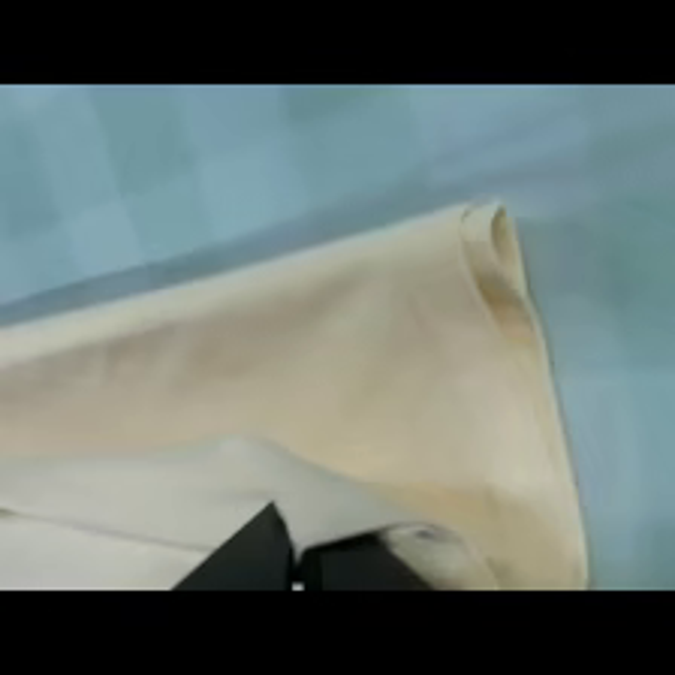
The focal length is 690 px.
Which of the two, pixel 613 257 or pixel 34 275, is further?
pixel 34 275

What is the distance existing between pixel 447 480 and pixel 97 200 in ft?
0.56

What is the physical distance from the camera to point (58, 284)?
0.30m

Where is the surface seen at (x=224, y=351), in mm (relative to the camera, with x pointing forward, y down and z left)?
(234, -8, 23)

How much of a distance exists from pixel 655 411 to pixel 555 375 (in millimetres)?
25

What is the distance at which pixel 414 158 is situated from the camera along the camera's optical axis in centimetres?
18.9

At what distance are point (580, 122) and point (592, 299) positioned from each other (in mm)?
43

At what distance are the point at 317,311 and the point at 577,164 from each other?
0.270 feet

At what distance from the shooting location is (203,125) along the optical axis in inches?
8.95

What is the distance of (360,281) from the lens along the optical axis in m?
0.20

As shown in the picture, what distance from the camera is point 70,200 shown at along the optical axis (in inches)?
10.97

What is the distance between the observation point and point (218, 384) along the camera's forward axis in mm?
240

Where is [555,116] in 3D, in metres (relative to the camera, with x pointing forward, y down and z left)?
(0.165, -0.062, -0.063)

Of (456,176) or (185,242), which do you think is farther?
(185,242)

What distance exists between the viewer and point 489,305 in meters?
0.19

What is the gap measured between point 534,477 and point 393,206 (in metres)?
0.09

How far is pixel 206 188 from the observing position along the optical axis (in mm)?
236

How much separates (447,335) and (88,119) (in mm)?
158

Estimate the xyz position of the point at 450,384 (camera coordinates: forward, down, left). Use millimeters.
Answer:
(202, 3, -46)

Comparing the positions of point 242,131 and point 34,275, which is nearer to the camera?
point 242,131

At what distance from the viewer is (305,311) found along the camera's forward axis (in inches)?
8.44
